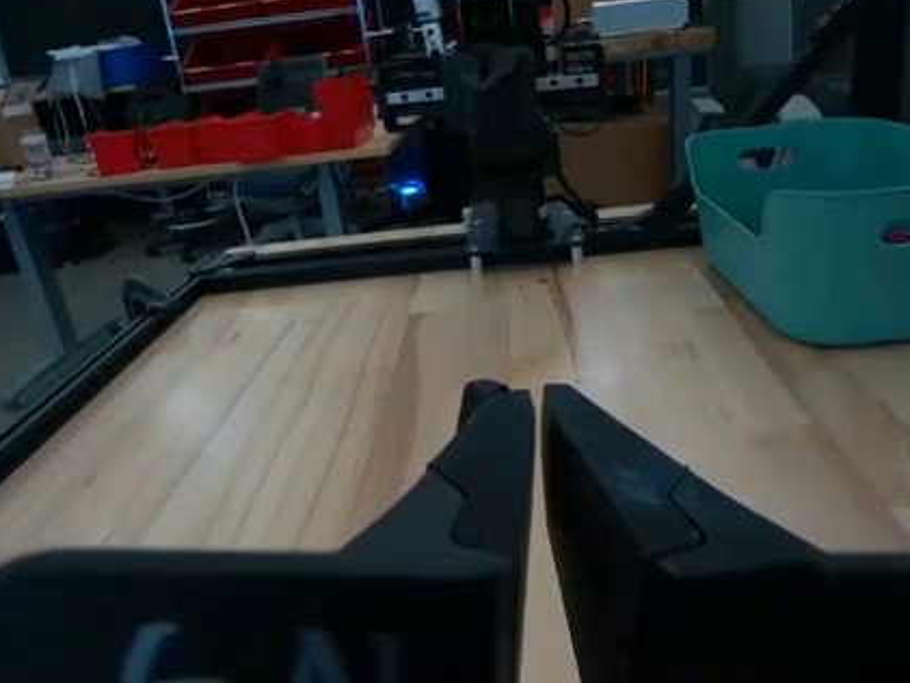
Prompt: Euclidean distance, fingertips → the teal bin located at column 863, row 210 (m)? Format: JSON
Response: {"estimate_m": 0.426}

